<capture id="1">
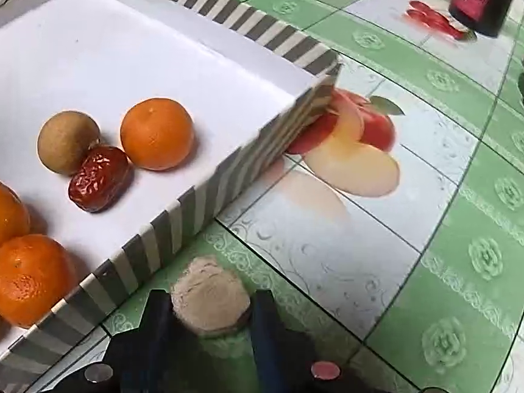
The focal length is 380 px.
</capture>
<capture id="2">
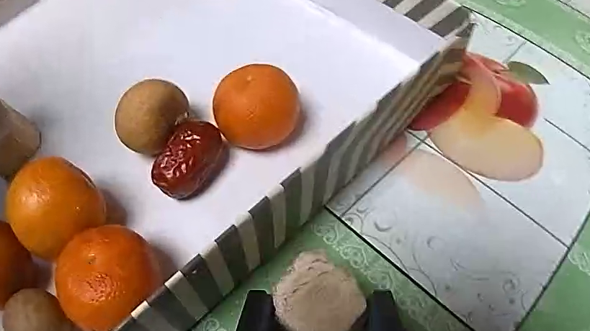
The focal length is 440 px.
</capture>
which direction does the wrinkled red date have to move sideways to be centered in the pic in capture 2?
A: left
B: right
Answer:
B
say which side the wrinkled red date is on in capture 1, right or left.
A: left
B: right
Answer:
A
